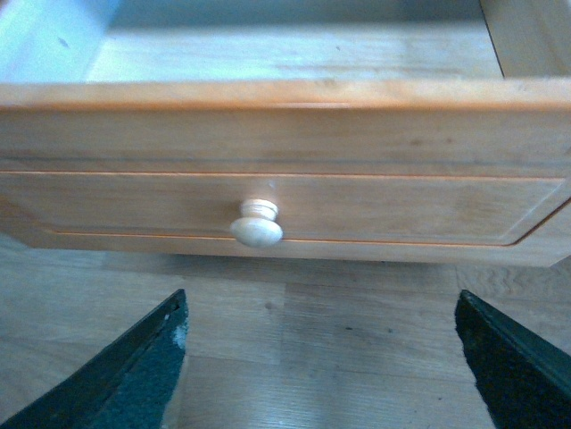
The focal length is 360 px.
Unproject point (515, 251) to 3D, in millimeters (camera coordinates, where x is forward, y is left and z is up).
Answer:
(208, -136, -19)

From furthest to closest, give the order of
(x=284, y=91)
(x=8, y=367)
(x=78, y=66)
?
(x=8, y=367) → (x=78, y=66) → (x=284, y=91)

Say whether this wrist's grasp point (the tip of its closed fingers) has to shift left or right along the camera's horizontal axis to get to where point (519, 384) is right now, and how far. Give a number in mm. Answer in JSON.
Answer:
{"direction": "right", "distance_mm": 42}

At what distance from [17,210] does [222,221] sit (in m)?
0.120

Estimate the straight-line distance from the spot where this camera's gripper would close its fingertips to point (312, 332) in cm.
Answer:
40.3

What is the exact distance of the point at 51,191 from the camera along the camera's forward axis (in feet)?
0.597

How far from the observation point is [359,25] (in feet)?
0.989

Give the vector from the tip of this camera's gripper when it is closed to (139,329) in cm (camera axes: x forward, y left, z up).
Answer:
(-2.0, 4.1, -0.2)

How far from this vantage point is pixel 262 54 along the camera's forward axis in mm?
294

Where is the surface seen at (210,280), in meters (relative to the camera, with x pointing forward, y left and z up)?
(0.528, 0.113, -0.091)

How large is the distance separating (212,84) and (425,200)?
0.107 metres

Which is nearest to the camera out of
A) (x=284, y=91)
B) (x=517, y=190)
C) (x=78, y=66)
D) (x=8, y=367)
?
(x=284, y=91)

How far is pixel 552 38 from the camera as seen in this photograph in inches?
7.97

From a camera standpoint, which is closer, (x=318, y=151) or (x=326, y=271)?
(x=318, y=151)

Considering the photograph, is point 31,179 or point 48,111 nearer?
point 48,111

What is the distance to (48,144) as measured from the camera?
148mm

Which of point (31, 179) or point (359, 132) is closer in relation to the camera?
point (359, 132)

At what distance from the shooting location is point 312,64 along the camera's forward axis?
0.286 metres

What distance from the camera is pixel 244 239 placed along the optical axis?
6.95 inches

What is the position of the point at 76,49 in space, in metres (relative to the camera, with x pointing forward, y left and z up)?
(0.281, 0.168, 0.135)

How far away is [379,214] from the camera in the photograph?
18.0 centimetres

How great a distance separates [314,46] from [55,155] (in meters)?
0.219

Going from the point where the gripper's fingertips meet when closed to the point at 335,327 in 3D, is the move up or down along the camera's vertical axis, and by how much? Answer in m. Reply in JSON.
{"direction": "down", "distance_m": 0.125}

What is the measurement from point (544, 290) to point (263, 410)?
41.1cm

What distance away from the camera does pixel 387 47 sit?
286 mm

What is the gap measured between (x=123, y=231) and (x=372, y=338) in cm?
36.4

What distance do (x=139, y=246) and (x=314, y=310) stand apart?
309 millimetres
